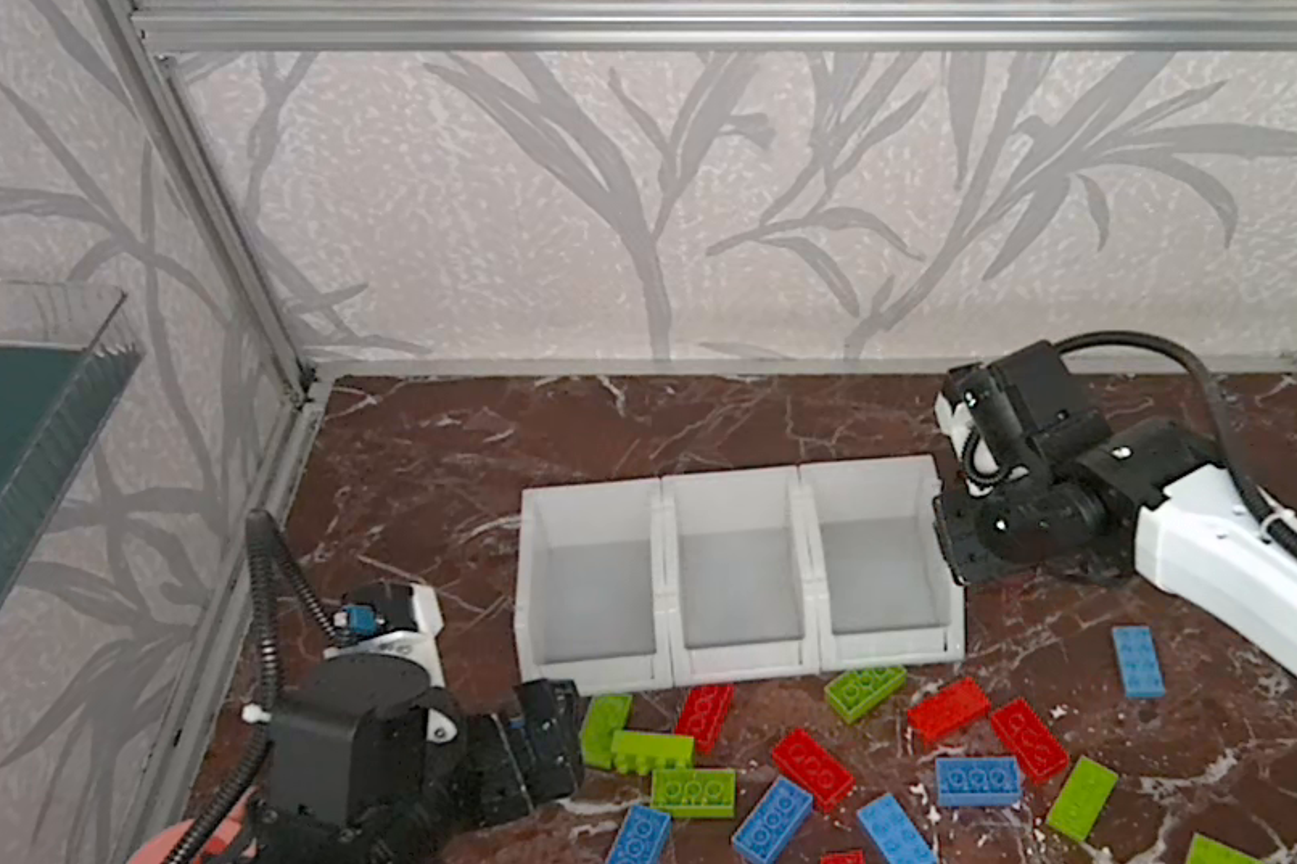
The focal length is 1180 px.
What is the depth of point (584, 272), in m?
1.183
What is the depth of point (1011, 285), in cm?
120.5
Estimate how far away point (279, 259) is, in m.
1.159
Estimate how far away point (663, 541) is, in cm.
99.6
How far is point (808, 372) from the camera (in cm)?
124.4
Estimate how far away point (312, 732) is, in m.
0.512
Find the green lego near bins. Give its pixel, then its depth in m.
(861, 692), 0.973 m
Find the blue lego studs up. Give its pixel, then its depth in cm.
(901, 847), 89.3 cm
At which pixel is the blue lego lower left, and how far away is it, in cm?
(634, 858), 88.3 cm
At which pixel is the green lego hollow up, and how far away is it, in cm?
(676, 795), 91.9 cm
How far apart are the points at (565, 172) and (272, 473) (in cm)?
43.8
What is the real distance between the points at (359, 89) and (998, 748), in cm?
77.8
